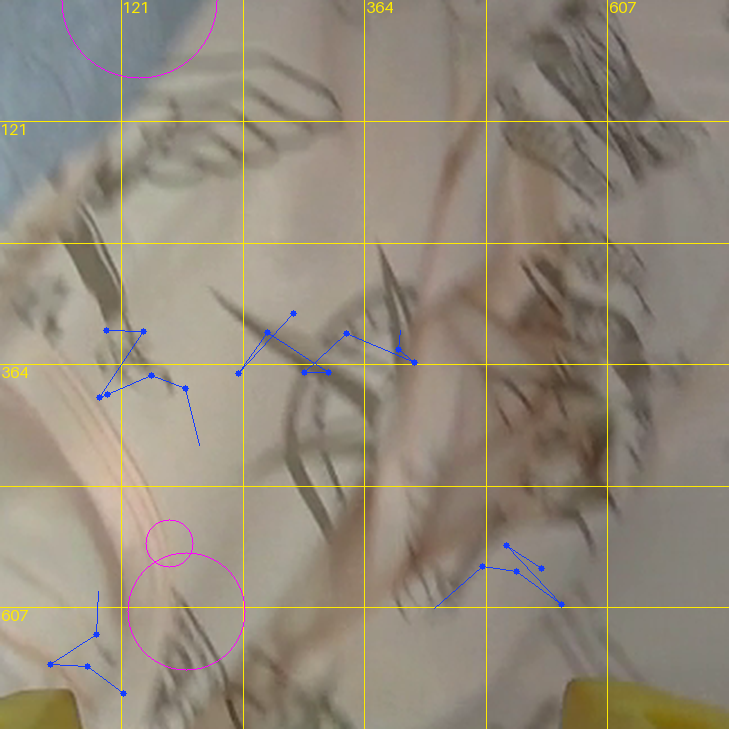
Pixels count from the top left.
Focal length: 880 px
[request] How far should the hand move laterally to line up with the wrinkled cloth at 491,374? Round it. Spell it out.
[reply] right: five centimetres
